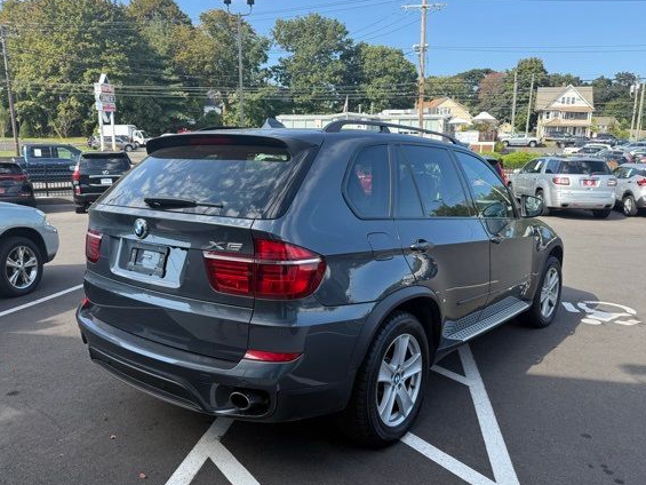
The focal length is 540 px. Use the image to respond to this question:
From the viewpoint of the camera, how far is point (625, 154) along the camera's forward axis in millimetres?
37905

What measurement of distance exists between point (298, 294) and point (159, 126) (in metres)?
70.6

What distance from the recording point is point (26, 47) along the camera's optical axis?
63.9m

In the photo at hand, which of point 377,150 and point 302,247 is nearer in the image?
point 302,247

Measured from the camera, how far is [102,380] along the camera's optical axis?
4.10 metres

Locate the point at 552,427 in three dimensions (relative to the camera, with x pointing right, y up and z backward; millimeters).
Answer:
(1487, -1195, -3470)

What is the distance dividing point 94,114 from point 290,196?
222ft

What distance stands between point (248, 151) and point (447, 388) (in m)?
2.34

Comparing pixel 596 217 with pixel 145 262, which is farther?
pixel 596 217

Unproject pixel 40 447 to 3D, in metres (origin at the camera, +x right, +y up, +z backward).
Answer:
(-1.65, -1.20, -3.16)

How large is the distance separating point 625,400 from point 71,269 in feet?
24.2

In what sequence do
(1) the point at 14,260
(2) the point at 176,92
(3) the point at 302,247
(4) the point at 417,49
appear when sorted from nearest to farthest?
(3) the point at 302,247 → (1) the point at 14,260 → (4) the point at 417,49 → (2) the point at 176,92

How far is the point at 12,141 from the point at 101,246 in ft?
239

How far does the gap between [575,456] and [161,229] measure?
2.70 meters

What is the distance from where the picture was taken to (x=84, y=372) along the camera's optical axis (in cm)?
426

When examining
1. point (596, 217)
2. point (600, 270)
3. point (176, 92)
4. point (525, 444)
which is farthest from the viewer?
point (176, 92)

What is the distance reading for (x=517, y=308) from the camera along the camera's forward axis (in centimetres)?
472

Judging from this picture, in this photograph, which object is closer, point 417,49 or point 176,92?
point 417,49

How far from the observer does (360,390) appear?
2.95 meters

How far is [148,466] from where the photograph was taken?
2.99m

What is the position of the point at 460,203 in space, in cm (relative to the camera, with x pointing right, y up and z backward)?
(101, 29, -397)

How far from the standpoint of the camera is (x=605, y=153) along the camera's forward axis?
37.7 meters

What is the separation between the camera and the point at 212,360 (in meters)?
2.72
